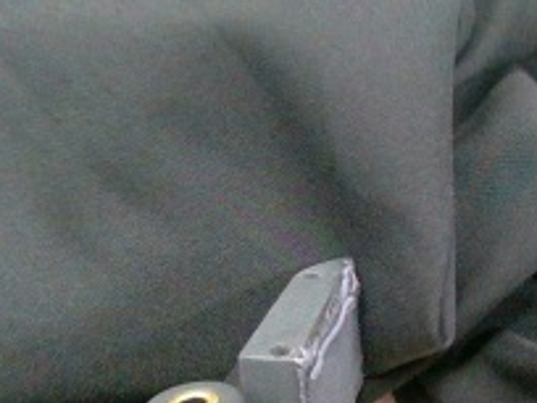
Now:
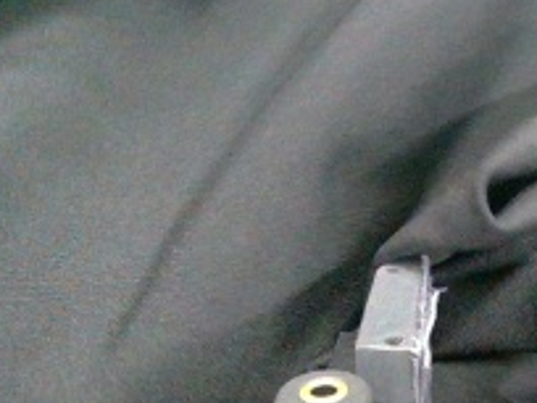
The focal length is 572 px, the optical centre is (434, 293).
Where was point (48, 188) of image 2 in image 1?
out of view
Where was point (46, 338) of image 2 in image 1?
out of view
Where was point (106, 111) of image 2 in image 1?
out of view
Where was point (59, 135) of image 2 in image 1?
out of view
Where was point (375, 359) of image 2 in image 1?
moved
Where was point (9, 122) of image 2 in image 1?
out of view
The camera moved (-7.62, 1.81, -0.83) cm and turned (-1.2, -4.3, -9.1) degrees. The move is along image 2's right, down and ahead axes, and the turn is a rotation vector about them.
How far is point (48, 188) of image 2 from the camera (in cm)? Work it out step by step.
In image 1: out of view, so can't triangulate
Estimated depth ≈ 9.2 cm
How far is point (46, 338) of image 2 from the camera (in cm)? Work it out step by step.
In image 1: out of view, so can't triangulate
Estimated depth ≈ 9.0 cm
